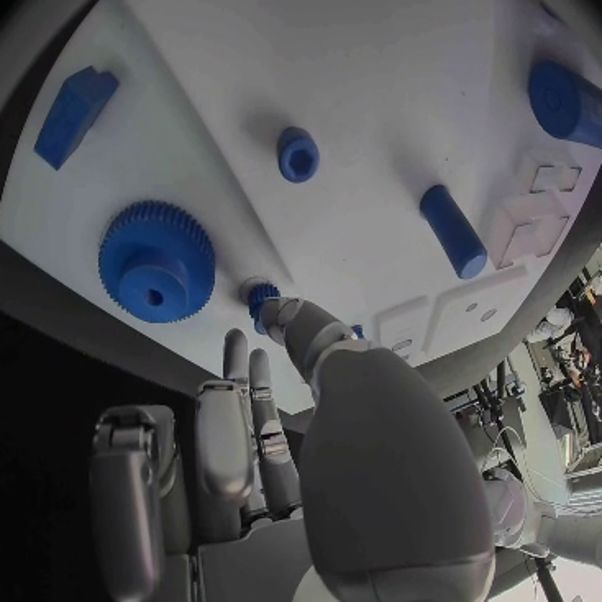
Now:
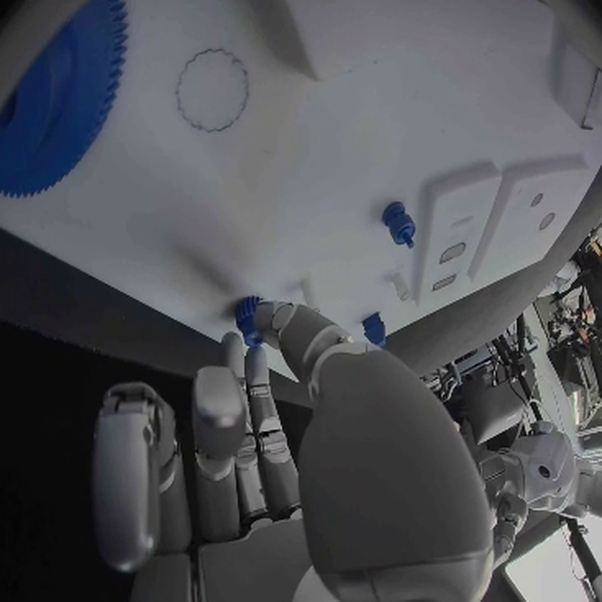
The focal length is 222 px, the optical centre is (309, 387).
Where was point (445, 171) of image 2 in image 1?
[388, 307]
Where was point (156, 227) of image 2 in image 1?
[218, 339]
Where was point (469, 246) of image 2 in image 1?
[416, 339]
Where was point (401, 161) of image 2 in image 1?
[356, 308]
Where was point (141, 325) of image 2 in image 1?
[195, 377]
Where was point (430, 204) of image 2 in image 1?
[378, 325]
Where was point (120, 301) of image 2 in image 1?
[187, 365]
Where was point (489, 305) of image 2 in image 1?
[456, 365]
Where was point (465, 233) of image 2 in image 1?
[409, 334]
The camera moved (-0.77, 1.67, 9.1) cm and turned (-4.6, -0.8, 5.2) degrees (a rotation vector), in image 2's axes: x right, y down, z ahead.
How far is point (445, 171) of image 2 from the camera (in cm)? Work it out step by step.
Same point in image 1: (388, 307)
Lens distortion: too large to triangulate
Depth by eye ≈ 8.4 cm
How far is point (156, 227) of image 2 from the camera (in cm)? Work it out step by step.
Same point in image 1: (218, 339)
Lens distortion: too large to triangulate
Depth by eye ≈ 7.0 cm
